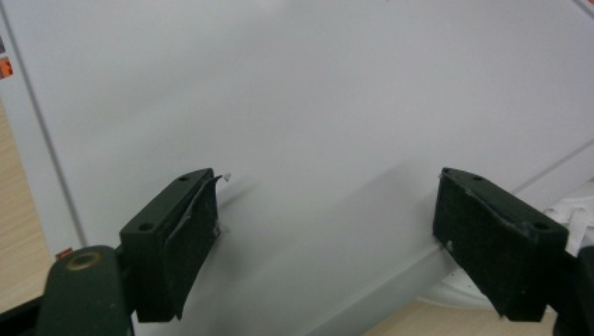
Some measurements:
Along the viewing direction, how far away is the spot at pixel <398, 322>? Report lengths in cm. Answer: 24.7cm
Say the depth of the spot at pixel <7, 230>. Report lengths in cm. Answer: 25.6cm
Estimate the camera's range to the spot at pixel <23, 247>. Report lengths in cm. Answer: 25.3cm
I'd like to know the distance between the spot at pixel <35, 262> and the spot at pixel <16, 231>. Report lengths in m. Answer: 0.034m
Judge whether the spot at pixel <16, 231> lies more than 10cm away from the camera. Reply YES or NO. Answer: YES
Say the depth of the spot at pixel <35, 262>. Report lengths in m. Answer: 0.249m
